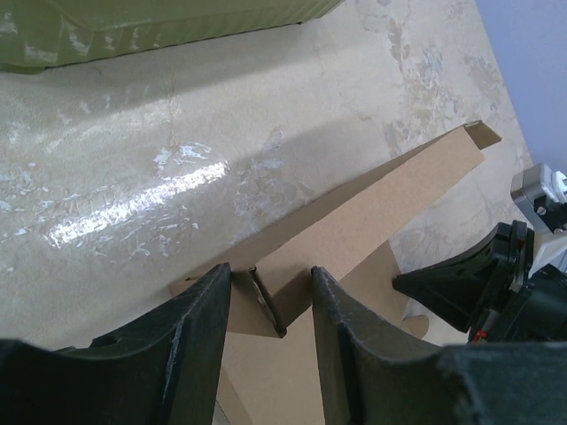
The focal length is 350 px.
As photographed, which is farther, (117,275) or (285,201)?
(285,201)

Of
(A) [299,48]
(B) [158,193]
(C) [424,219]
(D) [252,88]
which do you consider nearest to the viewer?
(B) [158,193]

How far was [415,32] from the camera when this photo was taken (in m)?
0.471

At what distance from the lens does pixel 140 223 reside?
235 millimetres

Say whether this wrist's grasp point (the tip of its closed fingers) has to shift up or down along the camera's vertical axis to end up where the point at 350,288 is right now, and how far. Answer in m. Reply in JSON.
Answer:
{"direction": "down", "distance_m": 0.046}

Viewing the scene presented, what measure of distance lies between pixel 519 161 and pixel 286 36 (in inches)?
19.83

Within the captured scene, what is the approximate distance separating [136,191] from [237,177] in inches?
3.13

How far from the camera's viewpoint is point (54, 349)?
199 mm

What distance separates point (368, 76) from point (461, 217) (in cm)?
23.1

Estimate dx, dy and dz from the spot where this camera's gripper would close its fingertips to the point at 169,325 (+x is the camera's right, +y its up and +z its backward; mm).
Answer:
(-21, -2, 65)

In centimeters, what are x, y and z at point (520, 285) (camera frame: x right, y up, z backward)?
(17.5, -5.3, -25.9)

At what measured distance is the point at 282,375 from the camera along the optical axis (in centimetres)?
27.9

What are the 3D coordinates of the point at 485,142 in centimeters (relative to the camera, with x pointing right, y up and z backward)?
(14.8, 5.5, -25.7)

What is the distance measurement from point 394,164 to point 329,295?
0.134 metres

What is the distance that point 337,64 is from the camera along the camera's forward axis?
372 mm

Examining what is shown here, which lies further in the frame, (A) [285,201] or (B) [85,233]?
(A) [285,201]

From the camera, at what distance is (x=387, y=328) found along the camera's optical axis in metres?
0.082

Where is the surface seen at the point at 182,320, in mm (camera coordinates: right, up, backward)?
(-27, -26, -86)

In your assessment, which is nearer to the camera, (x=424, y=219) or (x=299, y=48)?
(x=299, y=48)

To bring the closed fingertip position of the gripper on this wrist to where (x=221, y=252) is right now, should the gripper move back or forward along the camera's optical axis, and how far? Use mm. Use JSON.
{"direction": "forward", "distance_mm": 118}

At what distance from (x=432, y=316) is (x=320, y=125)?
0.259 m

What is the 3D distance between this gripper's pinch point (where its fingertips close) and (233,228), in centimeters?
13.2

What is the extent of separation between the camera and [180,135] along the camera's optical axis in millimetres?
260

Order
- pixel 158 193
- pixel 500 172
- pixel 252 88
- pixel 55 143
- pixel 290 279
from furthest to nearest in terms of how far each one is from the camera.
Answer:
pixel 500 172, pixel 252 88, pixel 158 193, pixel 55 143, pixel 290 279

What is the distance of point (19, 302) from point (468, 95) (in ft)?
1.964

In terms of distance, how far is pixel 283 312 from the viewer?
0.140 meters

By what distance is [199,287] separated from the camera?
112 mm
